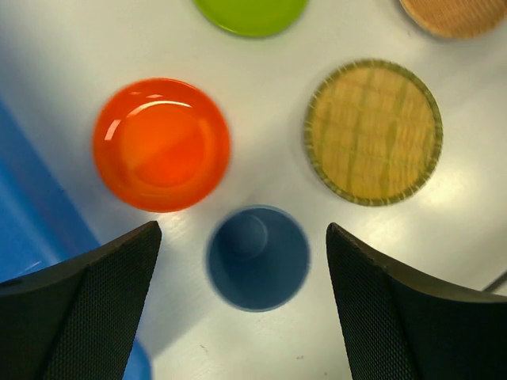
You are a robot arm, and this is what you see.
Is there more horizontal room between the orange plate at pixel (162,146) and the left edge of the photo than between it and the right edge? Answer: no
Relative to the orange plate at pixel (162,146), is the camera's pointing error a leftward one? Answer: no
